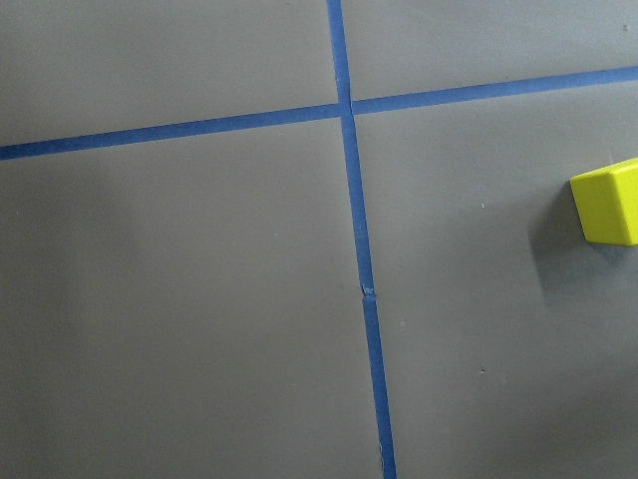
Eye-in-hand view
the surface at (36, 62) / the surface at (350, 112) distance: 22.7 cm
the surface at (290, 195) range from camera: 33.4 cm
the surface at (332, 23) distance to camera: 32.8 cm
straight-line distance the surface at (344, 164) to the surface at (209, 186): 9.8 cm
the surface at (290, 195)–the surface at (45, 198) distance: 17.7 cm
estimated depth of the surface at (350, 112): 33.1 cm
